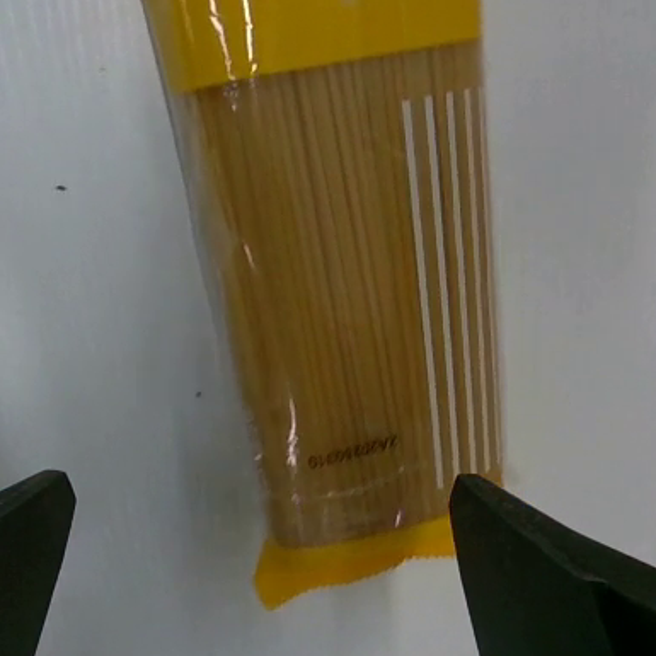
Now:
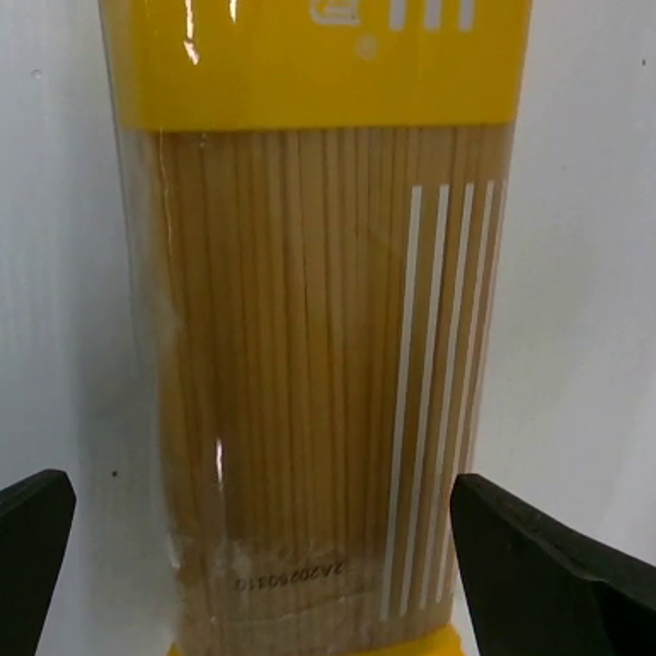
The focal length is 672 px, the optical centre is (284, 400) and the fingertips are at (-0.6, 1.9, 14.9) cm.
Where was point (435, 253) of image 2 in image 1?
[430, 155]
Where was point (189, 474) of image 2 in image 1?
[259, 376]
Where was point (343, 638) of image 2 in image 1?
[408, 507]
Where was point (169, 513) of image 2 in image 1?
[247, 409]
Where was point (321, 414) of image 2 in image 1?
[358, 304]
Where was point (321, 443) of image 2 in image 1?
[362, 329]
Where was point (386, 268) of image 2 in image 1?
[392, 173]
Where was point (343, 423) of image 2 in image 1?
[377, 308]
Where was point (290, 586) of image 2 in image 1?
[355, 460]
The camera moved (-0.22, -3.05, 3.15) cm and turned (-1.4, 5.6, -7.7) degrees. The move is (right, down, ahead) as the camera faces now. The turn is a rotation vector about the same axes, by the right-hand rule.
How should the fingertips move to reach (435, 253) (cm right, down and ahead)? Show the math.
Same point in image 1: (430, 155)
Lens distortion: small
With the camera's turn undone = (430, 155) rotated by (1.4, -5.6, 7.7) degrees = (396, 158)
Disparity in y = 158 - 253 = -95 px
Pixels from centre = 158 - 400 = -242 px
Depth = (focal length * move down - pixels from centre * move ahead) / disparity = (672 * (-3.05) - (-242) * 3.15) / (-95) = (-2049.6 - (-762.3)) / (-95) = -1287.3 / (-95) = 13.6 cm
Right of the camera = (x - centre x) * depth / focal length = (435 - 284) * 13.6 / 672 = 3.1 cm
Down from the camera = (y - centre y) * depth / focal length = (253 - 400) * 13.6 / 672 = -3.0 cm
Offset = (right, down, depth) - fingertips = (3.1, -3.0, 13.6) - (-0.6, 1.9, 14.9) = (3.7, -4.9, -1.3) cm
Is that point where the fingertips would close? no
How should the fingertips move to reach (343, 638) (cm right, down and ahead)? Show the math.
Same point in image 1: (408, 507)
Lens distortion: small
With the camera's turn undone = (408, 507) rotated by (1.4, -5.6, 7.7) degrees = (327, 500)
Disparity in y = 500 - 638 = -138 px
Pixels from centre = 500 - 400 = 100 px
Depth = (focal length * move down - pixels from centre * move ahead) / disparity = (672 * (-3.05) - 100 * 3.15) / (-138) = (-2049.6 - 315) / (-138) = -2364.6 / (-138) = 17.1 cm
Right of the camera = (x - centre x) * depth / focal length = (343 - 284) * 17.1 / 672 = 1.5 cm
Down from the camera = (y - centre y) * depth / focal length = (638 - 400) * 17.1 / 672 = 6.1 cm
Offset = (right, down, depth) - fingertips = (1.5, 6.1, 17.1) - (-0.6, 1.9, 14.9) = (2.1, 4.2, 2.2) cm
Is that point where the fingertips would close? no
